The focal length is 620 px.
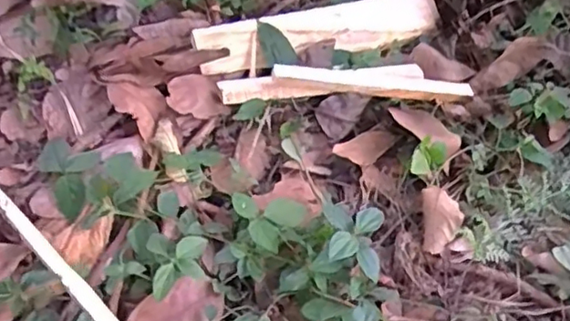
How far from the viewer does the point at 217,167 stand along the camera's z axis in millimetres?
742

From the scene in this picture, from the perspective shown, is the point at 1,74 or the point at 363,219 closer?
the point at 363,219

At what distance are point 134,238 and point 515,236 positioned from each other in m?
0.410

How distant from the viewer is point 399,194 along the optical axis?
2.338ft

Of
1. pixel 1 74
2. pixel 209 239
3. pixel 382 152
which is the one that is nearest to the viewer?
pixel 209 239

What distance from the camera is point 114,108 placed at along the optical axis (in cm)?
76.6

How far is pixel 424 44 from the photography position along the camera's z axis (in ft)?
2.667

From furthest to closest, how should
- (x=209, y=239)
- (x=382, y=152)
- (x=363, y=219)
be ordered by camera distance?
1. (x=382, y=152)
2. (x=209, y=239)
3. (x=363, y=219)

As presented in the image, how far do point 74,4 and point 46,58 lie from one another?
0.257 ft

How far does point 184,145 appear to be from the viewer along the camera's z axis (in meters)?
0.769

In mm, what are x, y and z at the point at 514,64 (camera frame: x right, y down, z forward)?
(297, -124, 794)

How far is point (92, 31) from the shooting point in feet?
2.704

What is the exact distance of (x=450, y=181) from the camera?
2.343 feet

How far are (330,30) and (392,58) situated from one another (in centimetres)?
9.1

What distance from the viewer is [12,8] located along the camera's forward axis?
0.857m

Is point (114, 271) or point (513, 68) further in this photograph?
point (513, 68)

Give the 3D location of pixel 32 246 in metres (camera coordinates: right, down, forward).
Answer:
(-0.259, 0.090, 0.659)

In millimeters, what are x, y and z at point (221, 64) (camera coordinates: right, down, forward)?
(-77, -118, 786)

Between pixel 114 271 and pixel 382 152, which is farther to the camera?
pixel 382 152

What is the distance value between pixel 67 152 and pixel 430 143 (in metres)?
0.417

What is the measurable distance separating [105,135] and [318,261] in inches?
12.77

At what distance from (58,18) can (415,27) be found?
0.462m

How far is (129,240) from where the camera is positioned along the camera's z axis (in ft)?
2.215
